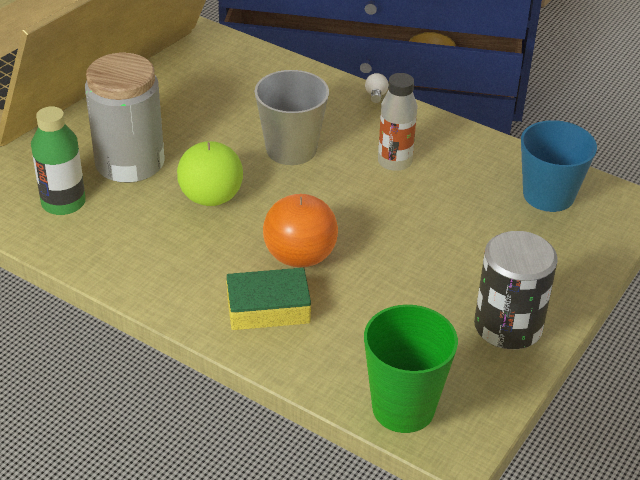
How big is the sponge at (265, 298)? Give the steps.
Physical size ≈ 8.6 cm
Edges: (228, 302), (309, 294)
Size in the image = √((309 - 228)² + (302 - 294)²) = 81 px
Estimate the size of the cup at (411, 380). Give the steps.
Physical size ≈ 12.6 cm
Edges: (411, 305), (411, 432)
Size in the image = 432 - 305 = 127 px
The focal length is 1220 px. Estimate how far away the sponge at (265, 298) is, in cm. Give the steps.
Distance from the camera = focal length · physical size / size in the image = 1220 · 8.6 / 81 = 129.5 cm
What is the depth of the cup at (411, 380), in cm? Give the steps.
Distance from the camera = focal length · physical size / size in the image = 1220 · 12.6 / 127 = 121.0 cm
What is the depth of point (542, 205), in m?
1.457
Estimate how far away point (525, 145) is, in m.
1.455
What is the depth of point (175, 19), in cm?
165.2
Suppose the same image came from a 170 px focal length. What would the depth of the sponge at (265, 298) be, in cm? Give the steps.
Distance from the camera = focal length · physical size / size in the image = 170 · 8.6 / 81 = 18.0 cm
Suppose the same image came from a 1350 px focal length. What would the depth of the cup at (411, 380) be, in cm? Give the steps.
Distance from the camera = focal length · physical size / size in the image = 1350 · 12.6 / 127 = 133.9 cm
